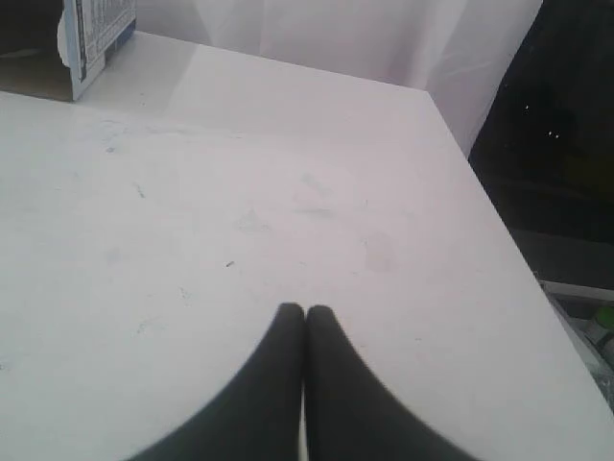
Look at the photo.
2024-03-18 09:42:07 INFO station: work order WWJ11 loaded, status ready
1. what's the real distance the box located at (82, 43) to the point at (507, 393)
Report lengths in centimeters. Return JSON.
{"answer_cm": 47.7}
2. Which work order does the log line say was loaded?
The log line says work order WWJ11 was loaded.
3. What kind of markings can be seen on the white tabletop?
The tabletop has scattered dark scuffs and smudges.
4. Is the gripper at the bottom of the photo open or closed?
The gripper looks closed, with only a thin gap between its two fingers.
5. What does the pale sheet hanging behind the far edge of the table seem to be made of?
It seems to be made of thin fabric or plastic sheeting.
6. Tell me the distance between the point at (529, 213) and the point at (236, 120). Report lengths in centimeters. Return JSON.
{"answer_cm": 157.8}
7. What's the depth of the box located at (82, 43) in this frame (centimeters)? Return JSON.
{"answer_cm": 47.0}
